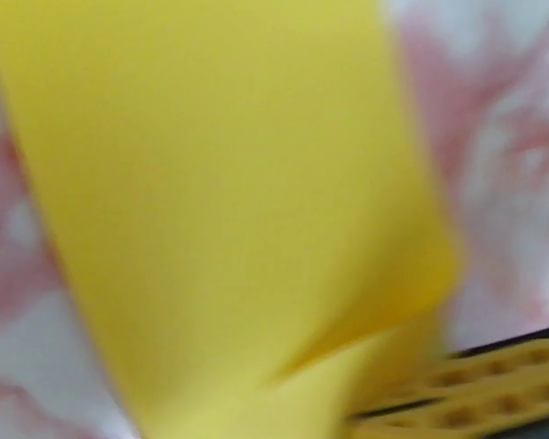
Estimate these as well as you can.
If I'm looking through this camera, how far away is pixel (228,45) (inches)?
4.4 in
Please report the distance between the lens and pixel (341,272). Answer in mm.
134 mm
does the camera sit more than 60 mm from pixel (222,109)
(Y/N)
Y
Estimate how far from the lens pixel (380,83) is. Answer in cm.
14.1 cm
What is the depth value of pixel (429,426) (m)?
0.126 m
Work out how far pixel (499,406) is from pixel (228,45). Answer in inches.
3.8 in
